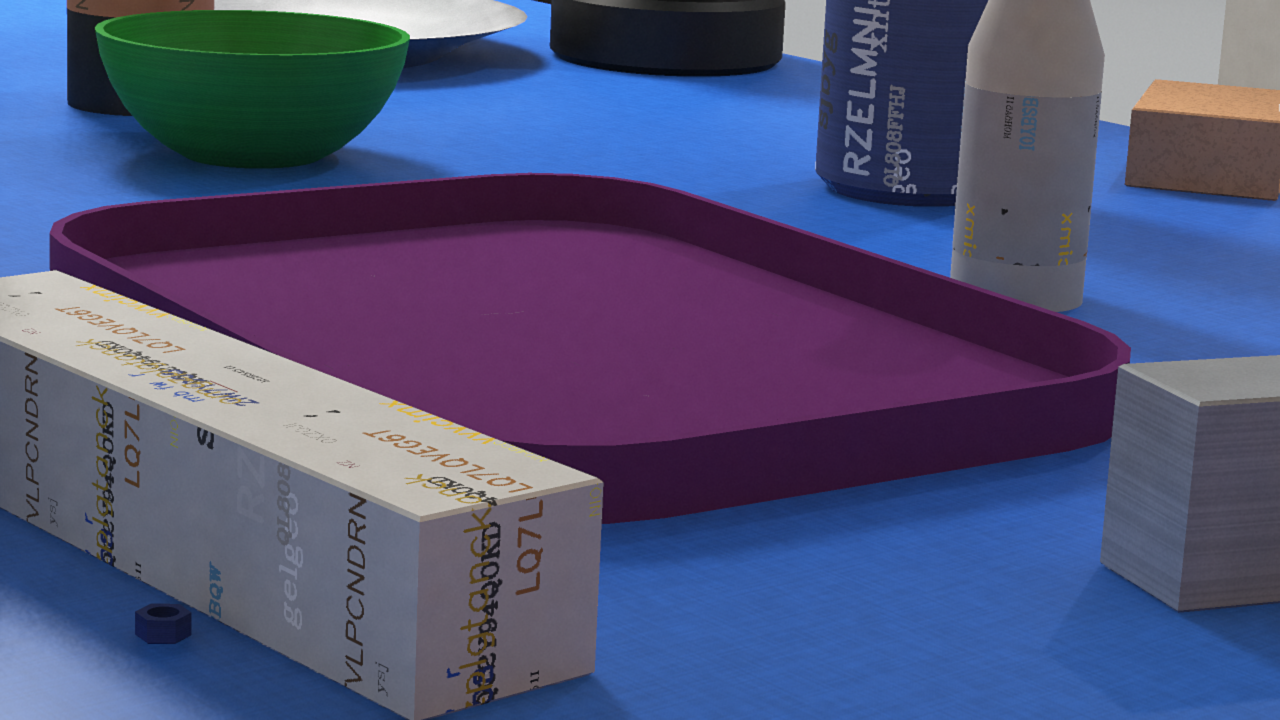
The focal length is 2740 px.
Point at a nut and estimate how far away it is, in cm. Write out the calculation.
Pixel: (163, 623)
Endpoints: (135, 623), (190, 623)
Size in the image = 190 - 135 = 55 px
True size ≈ 1.1 cm
Depth = focal length · true size / size in the image = 2740 · 1.1 / 55 = 54.8 cm
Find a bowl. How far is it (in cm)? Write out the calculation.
Pixel: (248, 88)
Endpoints: (115, 89), (393, 89)
Size in the image = 393 - 115 = 278 px
True size ≈ 10.2 cm
Depth = focal length · true size / size in the image = 2740 · 10.2 / 278 = 100.5 cm
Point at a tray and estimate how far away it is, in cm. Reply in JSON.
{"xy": [620, 330], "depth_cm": 79.4}
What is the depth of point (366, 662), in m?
0.517
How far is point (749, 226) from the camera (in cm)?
88.5
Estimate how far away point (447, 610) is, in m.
0.507
